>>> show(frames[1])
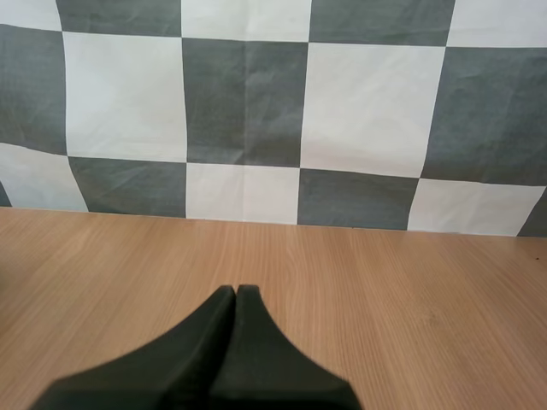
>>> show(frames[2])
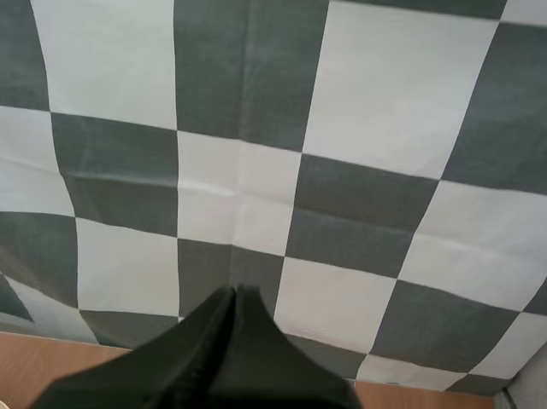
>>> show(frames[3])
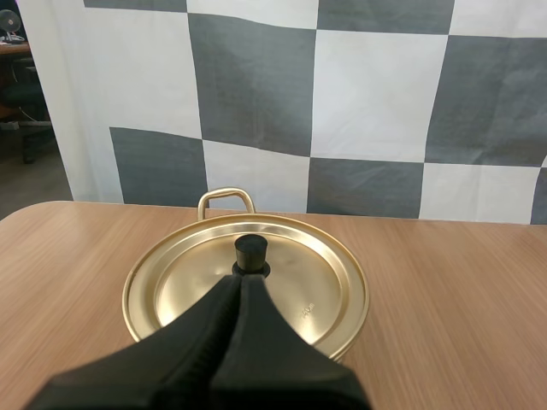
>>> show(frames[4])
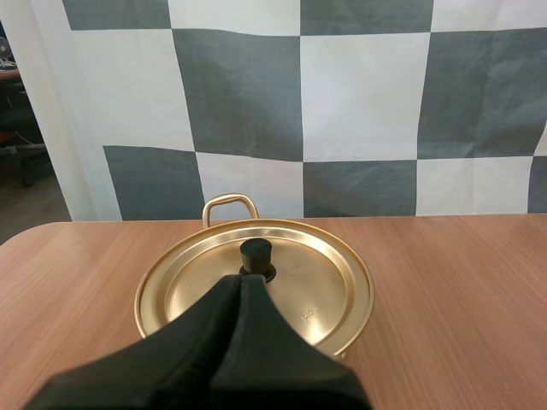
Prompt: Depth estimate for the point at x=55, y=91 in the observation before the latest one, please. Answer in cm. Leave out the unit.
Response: 47.7

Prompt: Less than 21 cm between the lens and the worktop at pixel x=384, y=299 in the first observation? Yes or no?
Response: No.

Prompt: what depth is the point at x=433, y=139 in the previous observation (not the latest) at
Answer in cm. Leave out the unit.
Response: 44.1

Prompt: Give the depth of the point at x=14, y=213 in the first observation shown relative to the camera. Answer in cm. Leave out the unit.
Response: 45.8

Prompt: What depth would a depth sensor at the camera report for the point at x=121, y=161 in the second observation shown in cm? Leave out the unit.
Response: 42.8

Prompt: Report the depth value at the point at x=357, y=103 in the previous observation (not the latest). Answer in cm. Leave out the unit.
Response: 42.9

